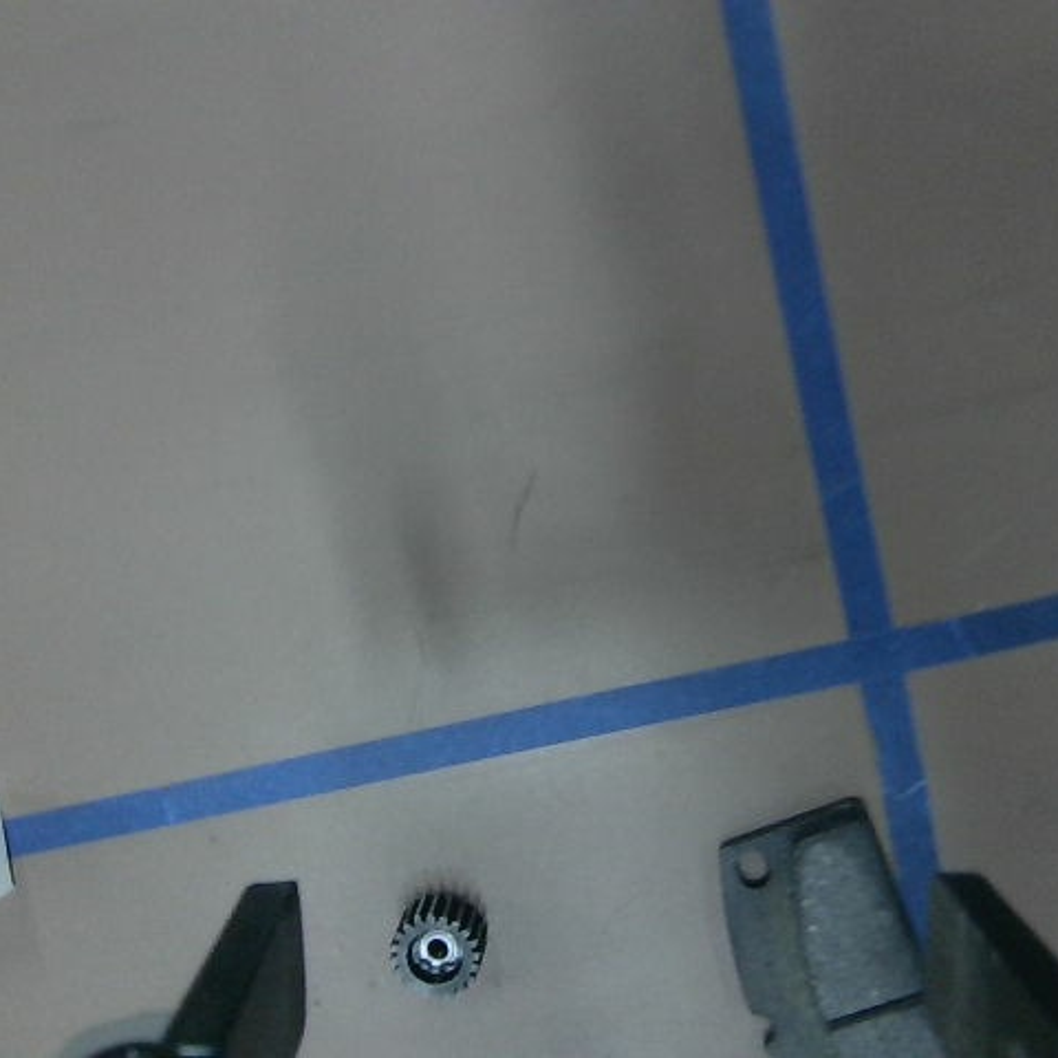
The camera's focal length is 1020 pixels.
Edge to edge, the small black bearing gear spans 21 millimeters.
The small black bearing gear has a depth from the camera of 240 millimeters.
